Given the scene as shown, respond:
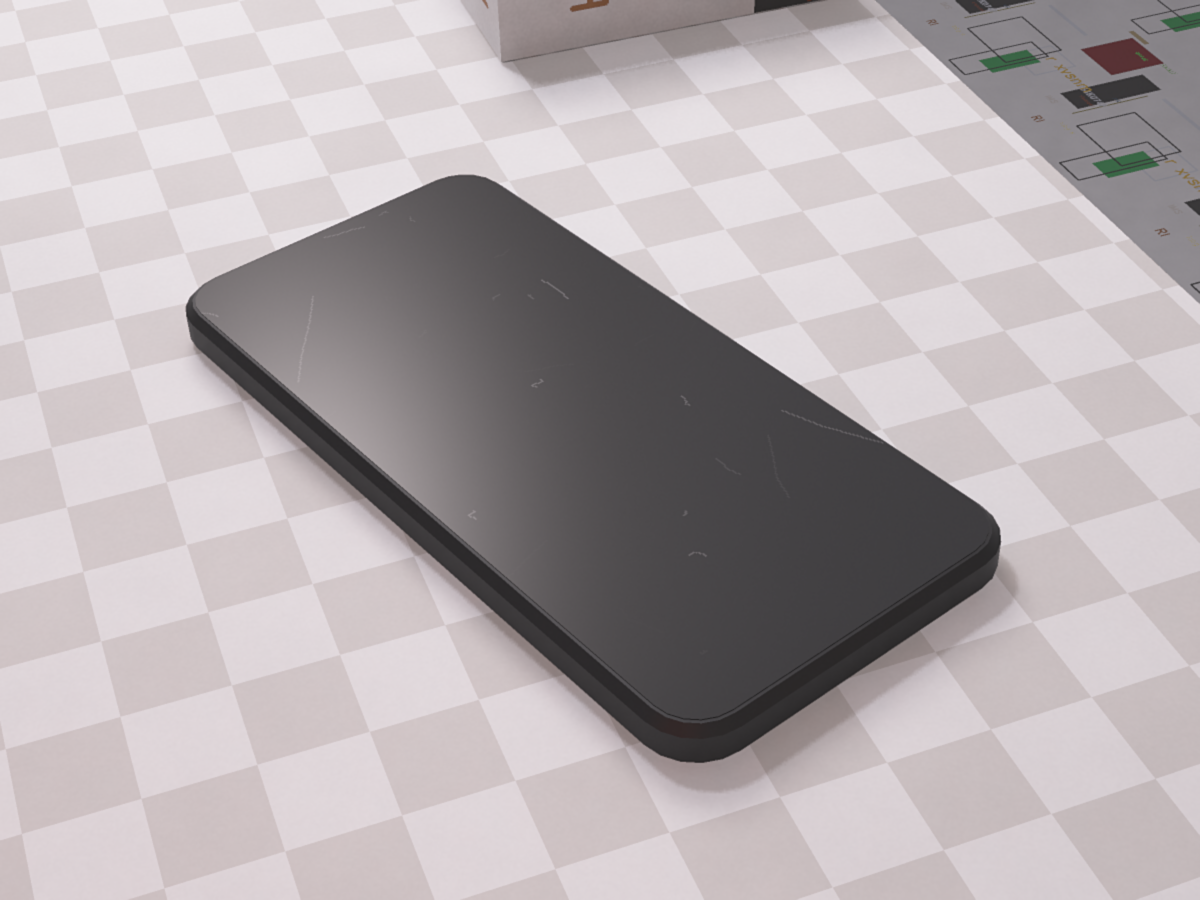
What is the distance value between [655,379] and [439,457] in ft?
0.13

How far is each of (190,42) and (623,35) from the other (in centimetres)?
9.7

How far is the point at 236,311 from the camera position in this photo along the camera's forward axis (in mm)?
343

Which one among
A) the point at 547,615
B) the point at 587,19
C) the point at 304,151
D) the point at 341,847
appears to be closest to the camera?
the point at 341,847

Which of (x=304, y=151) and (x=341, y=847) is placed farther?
(x=304, y=151)

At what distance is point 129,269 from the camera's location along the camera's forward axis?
0.37 meters

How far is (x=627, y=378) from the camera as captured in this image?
32.6 cm

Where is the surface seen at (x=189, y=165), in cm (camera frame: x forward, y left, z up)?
(39.7, 8.4, 5.8)

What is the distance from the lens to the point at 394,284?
1.143ft

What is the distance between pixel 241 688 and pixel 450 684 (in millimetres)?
31

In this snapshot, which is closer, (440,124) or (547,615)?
(547,615)

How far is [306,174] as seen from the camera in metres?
0.39

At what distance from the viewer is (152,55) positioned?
0.43 meters

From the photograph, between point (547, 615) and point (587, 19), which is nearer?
point (547, 615)

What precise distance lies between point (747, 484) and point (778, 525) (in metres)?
0.01

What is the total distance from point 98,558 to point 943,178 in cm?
18.1

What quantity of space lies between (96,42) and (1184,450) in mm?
257

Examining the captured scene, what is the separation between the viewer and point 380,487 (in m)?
0.31

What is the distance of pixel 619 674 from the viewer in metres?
0.27

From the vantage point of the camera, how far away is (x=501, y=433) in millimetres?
315

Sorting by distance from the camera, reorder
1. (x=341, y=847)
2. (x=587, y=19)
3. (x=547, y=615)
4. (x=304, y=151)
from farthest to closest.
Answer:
(x=587, y=19) > (x=304, y=151) > (x=547, y=615) > (x=341, y=847)

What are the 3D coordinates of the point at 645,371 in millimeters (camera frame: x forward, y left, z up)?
(327, -8, 13)

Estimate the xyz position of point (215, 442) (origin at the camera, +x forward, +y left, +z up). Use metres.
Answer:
(0.329, 0.065, 0.001)
